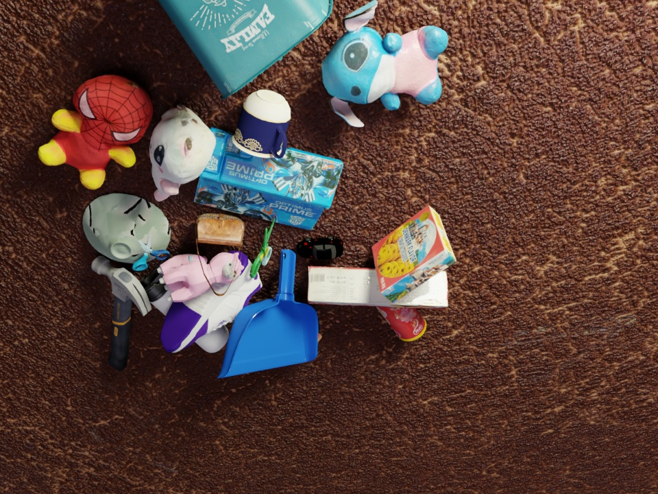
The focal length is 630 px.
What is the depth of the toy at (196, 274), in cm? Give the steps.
Edges: (164, 283), (240, 253)
Physical size across the view: about 15.7 cm
Size in the image = sqrt((240 - 164)^2 + (283 - 253)^2) = 82 px
Depth = focal length * physical size / size in the image = 630 * 15.7 / 82 = 120.6 cm
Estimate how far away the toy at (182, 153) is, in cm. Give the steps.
Edges: (177, 105), (177, 194)
Physical size across the view: about 14.9 cm
Size in the image = 194 - 105 = 89 px
Depth = focal length * physical size / size in the image = 630 * 14.9 / 89 = 105.5 cm
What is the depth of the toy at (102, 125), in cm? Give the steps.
Edges: (138, 84), (81, 183)
Physical size across the view: about 18.9 cm
Size in the image = sqrt((138 - 81)^2 + (183 - 84)^2) = 114 px
Depth = focal length * physical size / size in the image = 630 * 18.9 / 114 = 104.4 cm
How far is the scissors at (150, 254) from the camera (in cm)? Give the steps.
Edges: (133, 270), (165, 248)
Physical size across the view: about 7.4 cm
Size in the image = sqrt((165 - 133)^2 + (270 - 248)^2) = 39 px
Depth = focal length * physical size / size in the image = 630 * 7.4 / 39 = 119.5 cm
